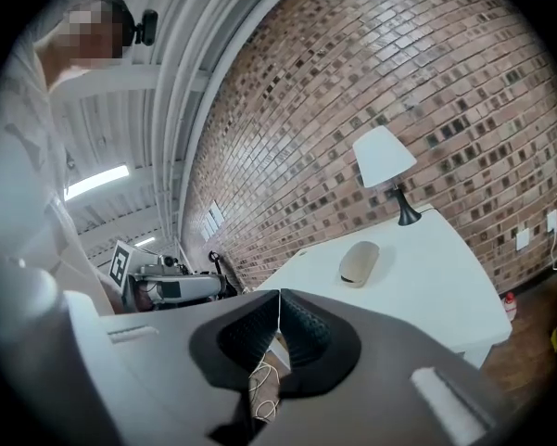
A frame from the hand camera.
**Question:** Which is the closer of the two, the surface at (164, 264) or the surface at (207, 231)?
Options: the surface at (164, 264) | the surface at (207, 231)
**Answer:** the surface at (164, 264)

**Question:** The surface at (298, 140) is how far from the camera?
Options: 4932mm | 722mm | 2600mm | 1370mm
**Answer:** 722mm

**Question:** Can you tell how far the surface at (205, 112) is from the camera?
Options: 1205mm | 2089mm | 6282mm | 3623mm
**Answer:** 1205mm

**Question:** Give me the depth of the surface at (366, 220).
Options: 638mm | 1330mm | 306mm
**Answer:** 638mm

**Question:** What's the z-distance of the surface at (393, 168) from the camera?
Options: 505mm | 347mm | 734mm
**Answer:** 347mm

